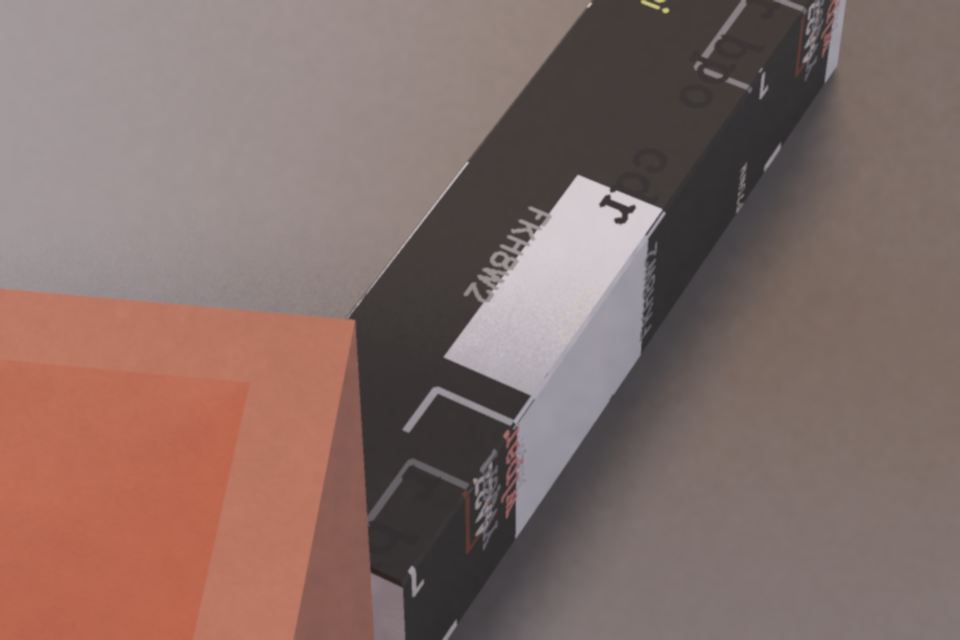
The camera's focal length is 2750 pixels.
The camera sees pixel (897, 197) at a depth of 646 mm.
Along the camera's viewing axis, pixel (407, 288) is 574 mm out.
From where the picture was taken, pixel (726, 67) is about 616 mm away.
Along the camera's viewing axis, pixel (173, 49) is 678 mm out.
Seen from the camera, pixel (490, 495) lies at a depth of 554 mm.
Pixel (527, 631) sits 568 mm from the camera.
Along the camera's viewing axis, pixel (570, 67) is 616 mm out.
